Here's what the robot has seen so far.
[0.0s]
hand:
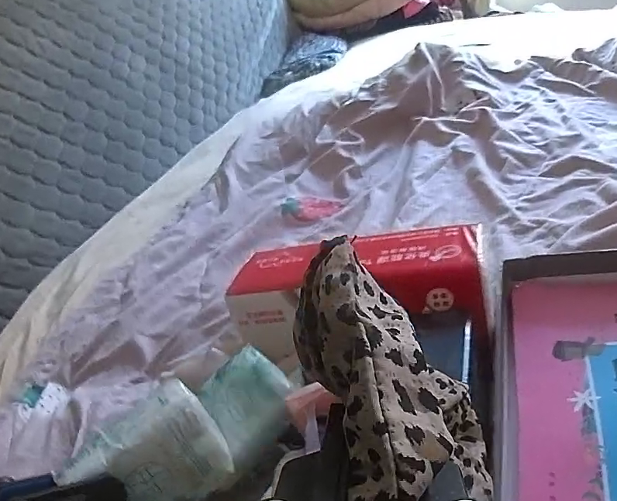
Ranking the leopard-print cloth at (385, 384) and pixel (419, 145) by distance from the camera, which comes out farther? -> That's pixel (419, 145).
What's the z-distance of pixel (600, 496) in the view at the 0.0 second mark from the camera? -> It's roughly 18.8 cm from the lens.
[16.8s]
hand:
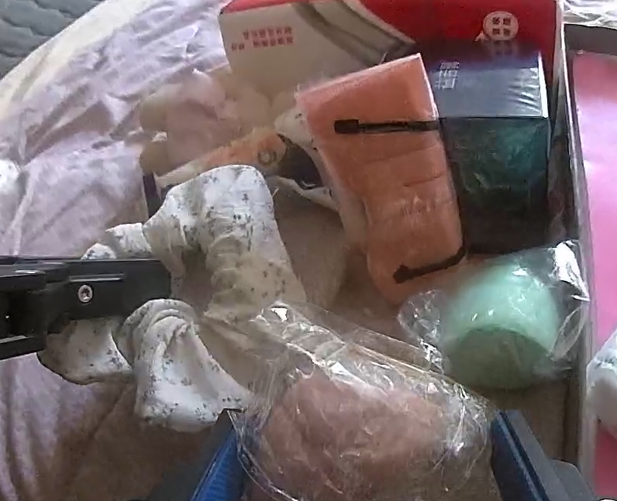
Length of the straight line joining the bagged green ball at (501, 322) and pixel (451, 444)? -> 4.6 cm
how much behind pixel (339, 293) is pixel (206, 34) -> by 22.3 cm
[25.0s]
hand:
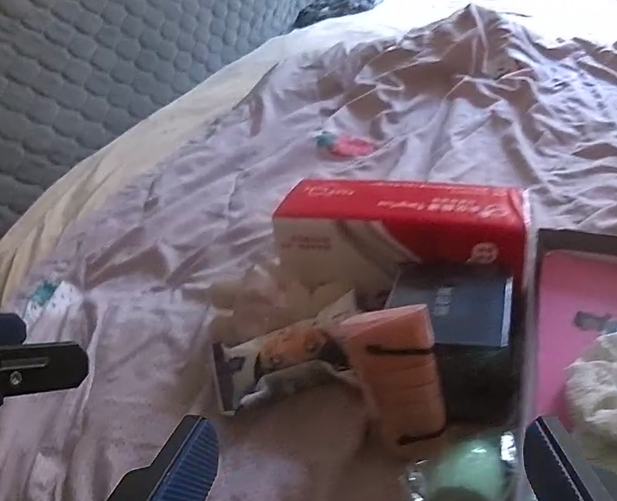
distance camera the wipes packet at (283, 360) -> The depth is 29.9 cm.
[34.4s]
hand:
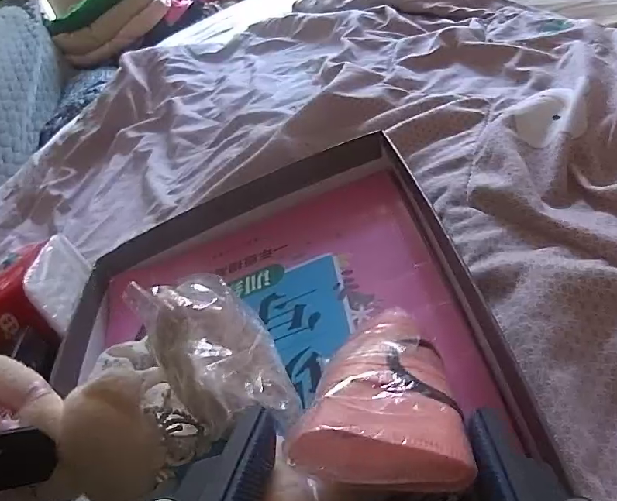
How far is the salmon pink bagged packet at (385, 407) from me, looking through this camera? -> The depth is 10.7 cm.
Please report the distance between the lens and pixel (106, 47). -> It's roughly 169.3 cm from the lens.
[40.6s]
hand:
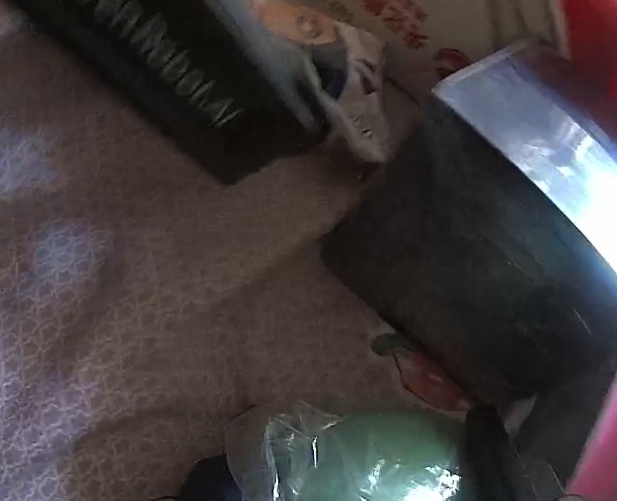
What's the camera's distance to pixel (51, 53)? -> Approximately 12.4 cm.
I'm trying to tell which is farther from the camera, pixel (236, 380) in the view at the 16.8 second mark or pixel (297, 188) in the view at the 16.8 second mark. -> Pixel (297, 188) in the view at the 16.8 second mark, by depth.
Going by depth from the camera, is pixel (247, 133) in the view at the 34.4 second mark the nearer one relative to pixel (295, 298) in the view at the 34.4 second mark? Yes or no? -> No.
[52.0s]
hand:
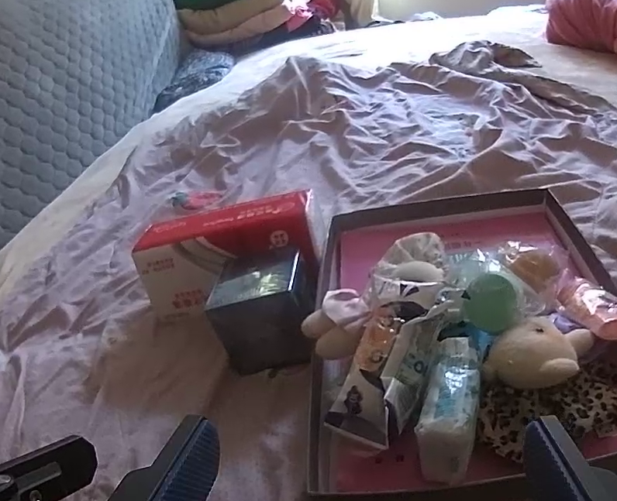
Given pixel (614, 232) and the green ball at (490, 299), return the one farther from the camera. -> Pixel (614, 232) is farther.
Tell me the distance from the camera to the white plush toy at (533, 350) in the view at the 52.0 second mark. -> 24.2 cm.
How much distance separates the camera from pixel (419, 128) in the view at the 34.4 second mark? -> The depth is 33.1 cm.
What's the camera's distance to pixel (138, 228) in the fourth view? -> That's 43.2 cm.
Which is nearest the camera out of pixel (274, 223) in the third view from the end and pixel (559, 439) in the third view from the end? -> Going with pixel (559, 439) in the third view from the end.
